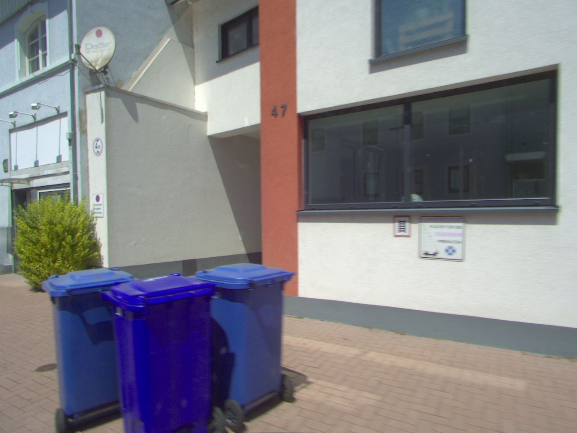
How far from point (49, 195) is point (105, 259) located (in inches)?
75.0

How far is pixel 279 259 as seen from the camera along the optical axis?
5.32 meters

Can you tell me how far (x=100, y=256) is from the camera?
781cm

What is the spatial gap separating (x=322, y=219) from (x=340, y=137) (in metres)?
2.22

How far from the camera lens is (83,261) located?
24.9ft

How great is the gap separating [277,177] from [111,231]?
14.8 feet

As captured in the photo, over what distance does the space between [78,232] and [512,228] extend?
777 cm

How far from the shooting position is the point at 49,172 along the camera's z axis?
8.56 metres

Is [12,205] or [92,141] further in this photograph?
[12,205]

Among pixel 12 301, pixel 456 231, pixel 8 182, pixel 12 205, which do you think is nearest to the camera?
pixel 456 231

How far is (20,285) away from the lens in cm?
776

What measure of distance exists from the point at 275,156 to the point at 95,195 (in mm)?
4930

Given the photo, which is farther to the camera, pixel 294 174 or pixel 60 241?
pixel 60 241

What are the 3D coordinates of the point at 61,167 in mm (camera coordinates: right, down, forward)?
(-5384, -1120, 8232)

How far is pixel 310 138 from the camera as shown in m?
5.35

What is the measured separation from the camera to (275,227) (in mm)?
5355

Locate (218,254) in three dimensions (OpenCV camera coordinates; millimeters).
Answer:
(-2048, 1077, 10253)

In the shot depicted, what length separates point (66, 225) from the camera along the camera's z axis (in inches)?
286

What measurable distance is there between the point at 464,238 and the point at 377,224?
3.30 ft

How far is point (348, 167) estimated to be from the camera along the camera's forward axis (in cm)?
1980

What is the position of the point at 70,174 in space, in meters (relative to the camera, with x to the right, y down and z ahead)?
(-5.11, -0.95, 8.13)

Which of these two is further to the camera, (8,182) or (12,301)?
(8,182)

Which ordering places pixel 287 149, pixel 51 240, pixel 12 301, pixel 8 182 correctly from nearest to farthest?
pixel 287 149
pixel 12 301
pixel 51 240
pixel 8 182
